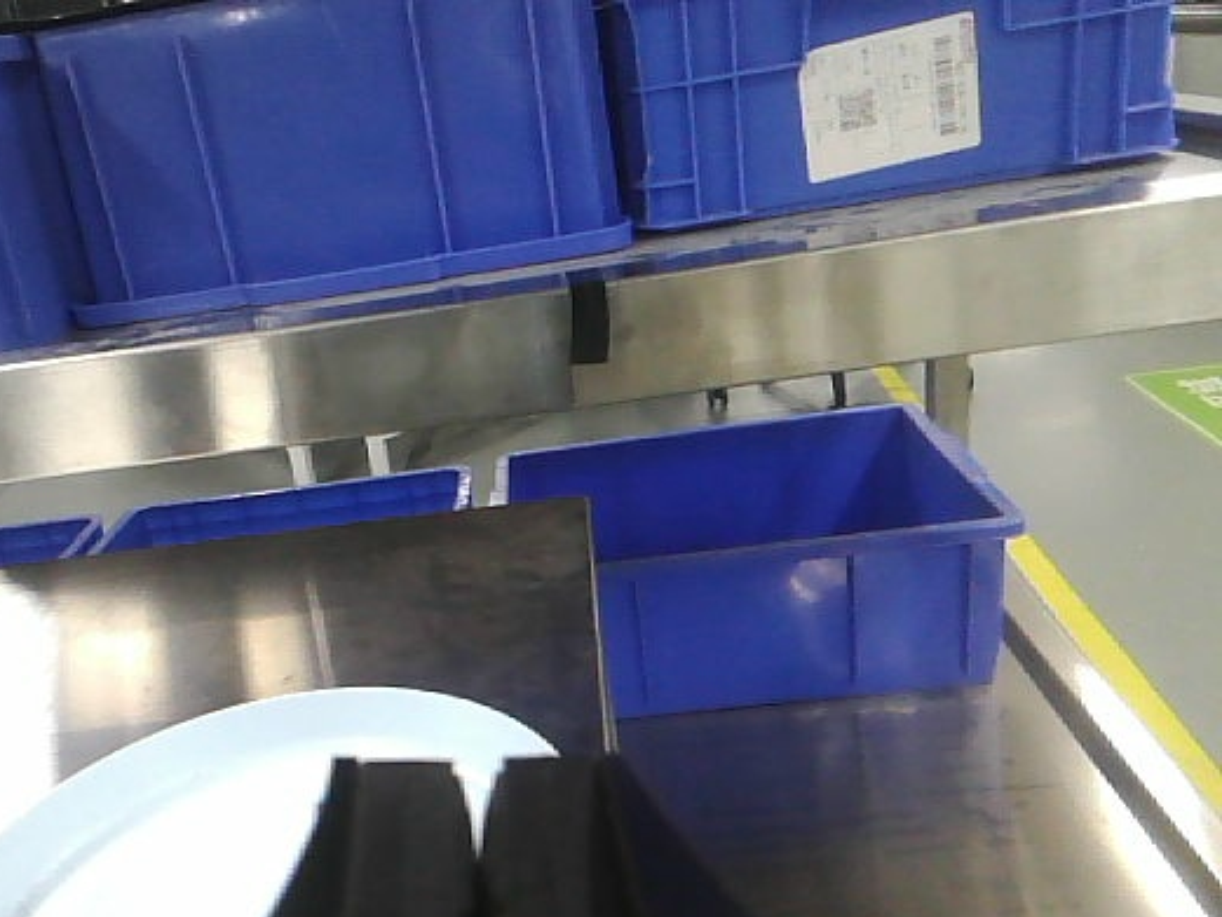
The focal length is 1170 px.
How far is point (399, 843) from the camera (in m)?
0.100
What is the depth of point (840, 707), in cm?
113.1
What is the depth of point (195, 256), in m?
0.729
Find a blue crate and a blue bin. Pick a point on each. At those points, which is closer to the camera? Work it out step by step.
Blue crate: pixel (812, 557), depth: about 108.1 cm
Blue bin: pixel (280, 151), depth: about 70.6 cm
Comparison: 70.6 < 108.1
Closer to the camera: blue bin
